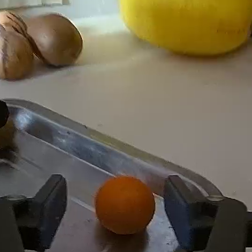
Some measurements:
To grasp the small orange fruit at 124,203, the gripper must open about 32 mm.
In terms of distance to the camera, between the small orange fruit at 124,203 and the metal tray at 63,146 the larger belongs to the metal tray.
